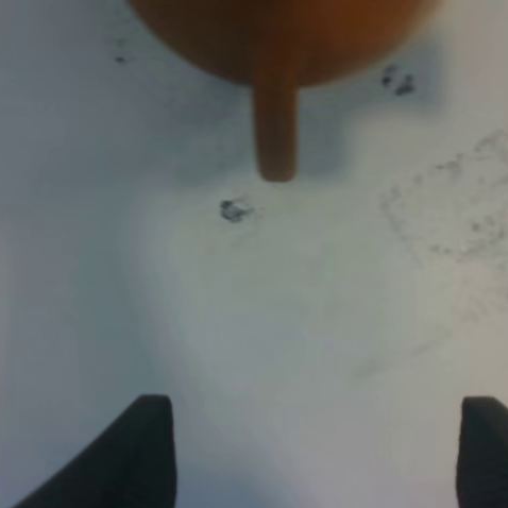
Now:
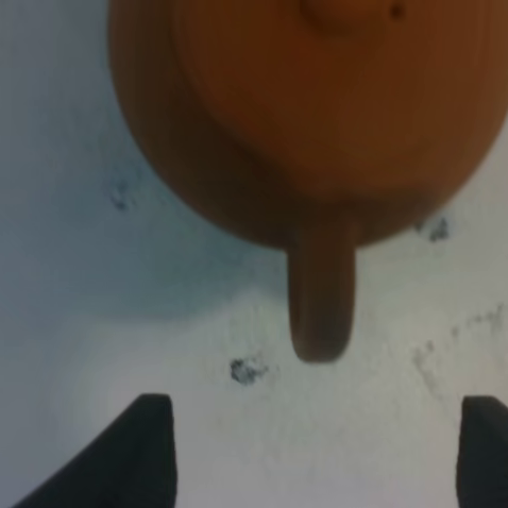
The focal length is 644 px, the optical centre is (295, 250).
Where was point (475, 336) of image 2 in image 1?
[436, 183]
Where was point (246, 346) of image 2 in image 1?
[233, 189]
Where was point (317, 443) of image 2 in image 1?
[295, 275]
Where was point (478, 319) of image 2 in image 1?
[439, 167]
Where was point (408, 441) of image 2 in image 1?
[375, 275]
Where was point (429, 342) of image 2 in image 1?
[394, 188]
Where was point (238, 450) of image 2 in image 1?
[228, 279]
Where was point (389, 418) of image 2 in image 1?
[358, 254]
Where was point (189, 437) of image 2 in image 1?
[187, 267]
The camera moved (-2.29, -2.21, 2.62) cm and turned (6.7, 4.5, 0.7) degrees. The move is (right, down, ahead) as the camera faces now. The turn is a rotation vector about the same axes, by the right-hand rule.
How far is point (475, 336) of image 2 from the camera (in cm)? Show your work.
Match in image 1: (436, 183)
Lens distortion: small
Corrected for the turn = (436, 183) rotated by (-6.7, -4.5, -0.7) degrees = (383, 258)
Shift in x = 383 − 475 = -92 px
Pixels from centre = 383 − 295 = 88 px
Depth = (focal length × move right − pixels from centre × move ahead) ÷ shift = (644 × (-2.29) − 88 × 2.62) ÷ (-92) = (-1474.76 − 230.56) ÷ (-92) = -1705.32 ÷ (-92) = 18.5 cm
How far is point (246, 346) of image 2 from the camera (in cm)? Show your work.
Match in image 1: (233, 189)
Lens distortion: small
Corrected for the turn = (233, 189) rotated by (-6.7, -4.5, -0.7) degrees = (181, 265)
Shift in y = 265 − 346 = -81 px
Pixels from centre = 265 − 250 = 15 px
Depth = (focal length × move down − pixels from centre × move ahead) ÷ shift = (644 × (-2.21) − 15 × 2.62) ÷ (-81) = (-1423.24 − 39.3) ÷ (-81) = -1462.54 ÷ (-81) = 18.1 cm
